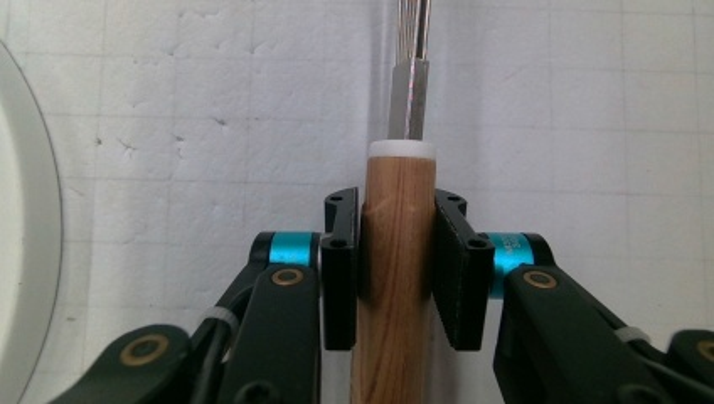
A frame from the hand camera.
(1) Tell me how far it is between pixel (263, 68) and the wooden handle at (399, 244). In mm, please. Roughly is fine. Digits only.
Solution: 73
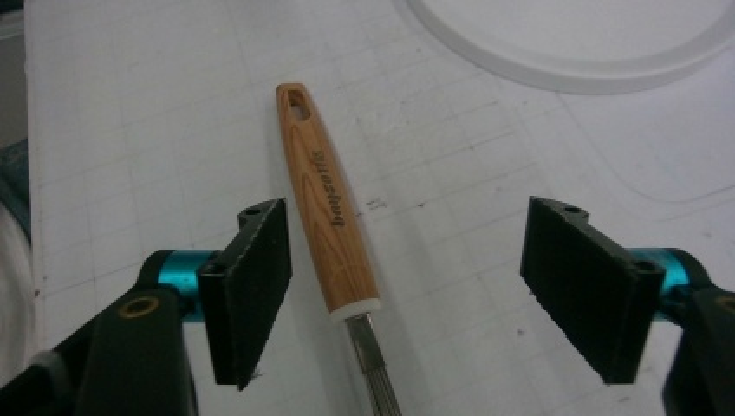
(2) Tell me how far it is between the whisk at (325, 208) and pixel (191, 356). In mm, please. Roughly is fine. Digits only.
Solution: 83
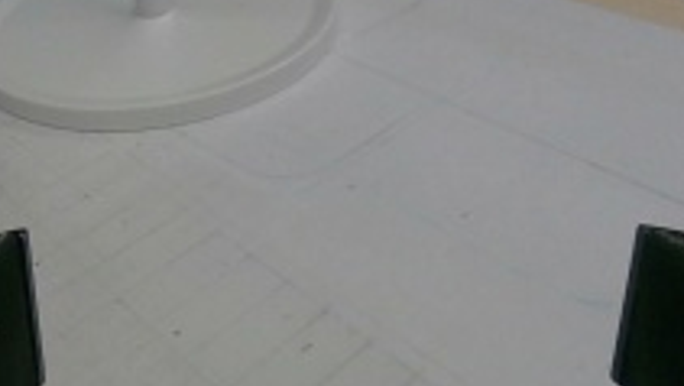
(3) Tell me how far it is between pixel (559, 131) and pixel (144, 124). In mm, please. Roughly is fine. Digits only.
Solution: 185
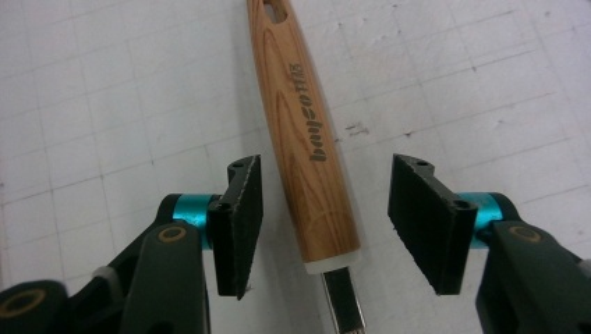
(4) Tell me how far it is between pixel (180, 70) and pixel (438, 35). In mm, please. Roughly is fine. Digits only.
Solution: 113
